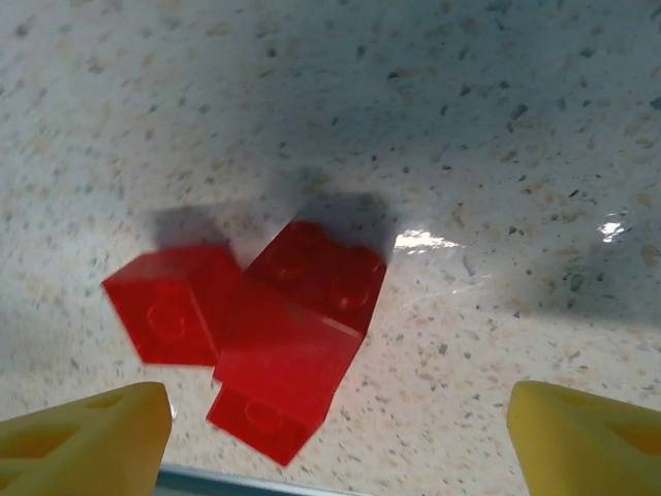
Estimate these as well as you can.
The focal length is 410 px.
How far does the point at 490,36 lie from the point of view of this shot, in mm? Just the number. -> 84
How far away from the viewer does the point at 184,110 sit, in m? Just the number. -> 0.111
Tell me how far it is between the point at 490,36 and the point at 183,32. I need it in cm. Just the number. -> 7.3
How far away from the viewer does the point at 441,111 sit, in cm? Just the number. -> 9.3
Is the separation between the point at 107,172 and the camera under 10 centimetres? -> No.
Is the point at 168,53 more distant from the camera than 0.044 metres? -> Yes.
